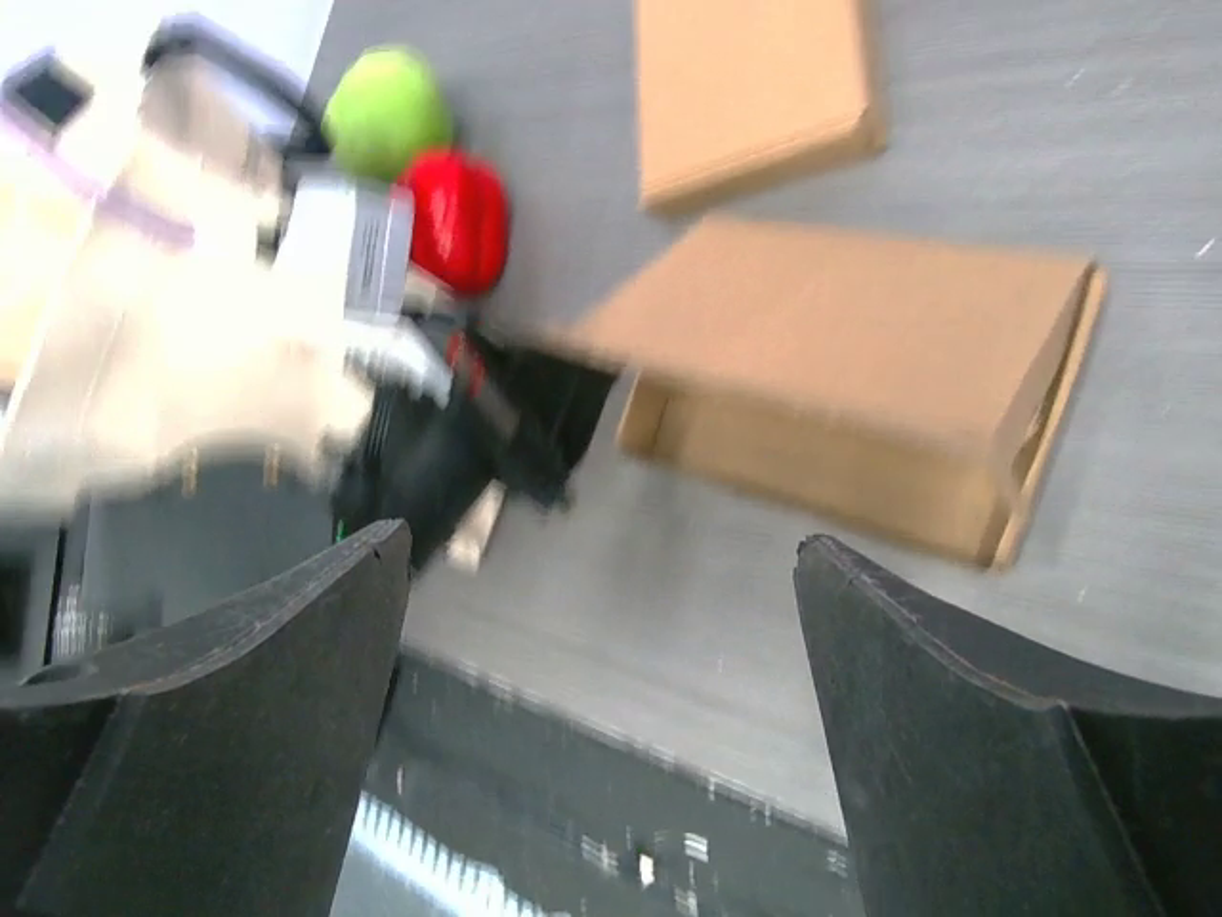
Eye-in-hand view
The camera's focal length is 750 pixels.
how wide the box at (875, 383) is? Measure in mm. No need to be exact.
That'd be about 137 millimeters.
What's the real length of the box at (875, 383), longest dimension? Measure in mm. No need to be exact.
Roughly 207 millimeters at its longest.
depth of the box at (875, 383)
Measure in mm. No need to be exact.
Close to 275 millimeters.
